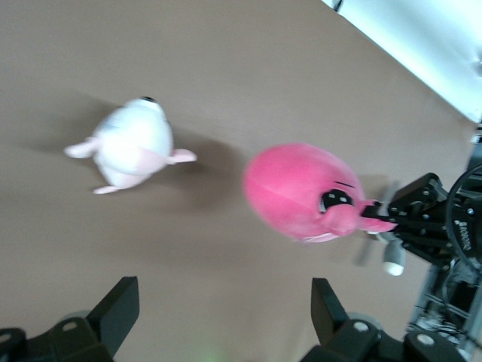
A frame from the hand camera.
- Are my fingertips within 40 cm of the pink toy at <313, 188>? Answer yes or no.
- Yes
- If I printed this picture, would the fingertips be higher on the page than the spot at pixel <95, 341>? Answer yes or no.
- Yes
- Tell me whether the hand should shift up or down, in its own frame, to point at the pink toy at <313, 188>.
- Up
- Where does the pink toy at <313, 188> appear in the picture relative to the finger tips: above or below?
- Above
